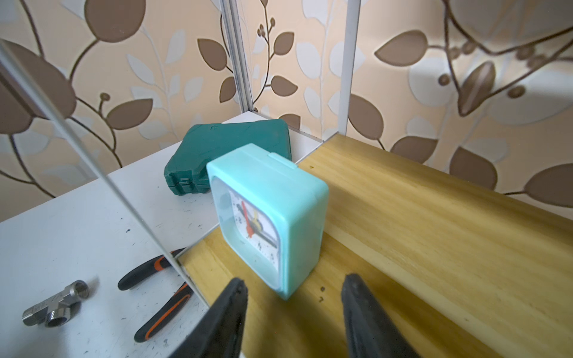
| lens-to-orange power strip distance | Orange power strip not found. |
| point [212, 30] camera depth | 57.1 cm. |
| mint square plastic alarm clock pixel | [279, 211] |
